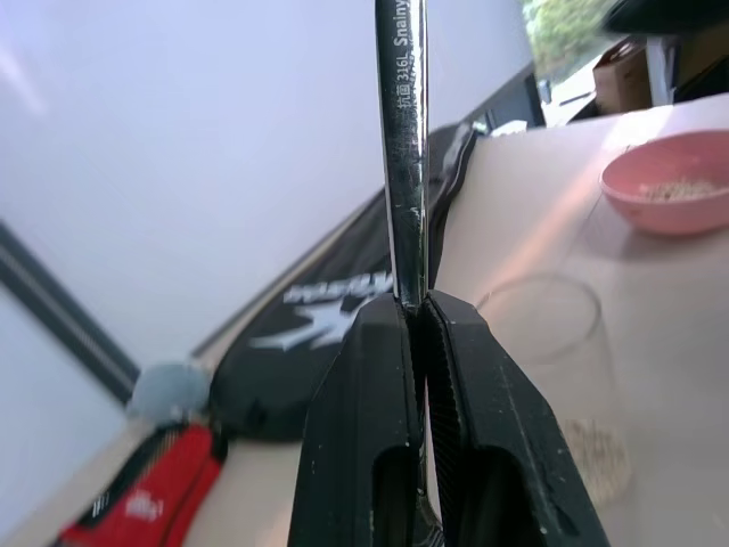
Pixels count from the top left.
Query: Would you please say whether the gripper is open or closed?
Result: The gripper is closed around a shiny metal handle.
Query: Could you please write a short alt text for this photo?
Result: A black gripper holds a shiny metal utensil above a pale tabletop, with a clear glass and a dark bag behind it.
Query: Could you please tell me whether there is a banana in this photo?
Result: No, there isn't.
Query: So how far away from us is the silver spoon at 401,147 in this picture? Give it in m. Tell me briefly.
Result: Roughly 0.094 metres.
